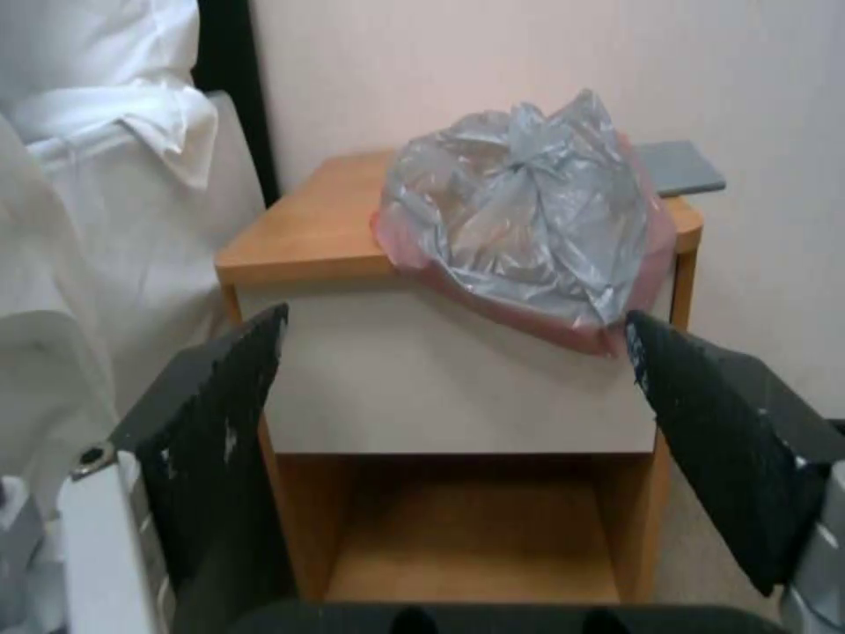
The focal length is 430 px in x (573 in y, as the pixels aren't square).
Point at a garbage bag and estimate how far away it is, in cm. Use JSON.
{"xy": [524, 212], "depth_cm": 30.9}
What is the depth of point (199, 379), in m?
0.091
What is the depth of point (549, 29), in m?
0.555
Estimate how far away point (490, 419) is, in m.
0.383
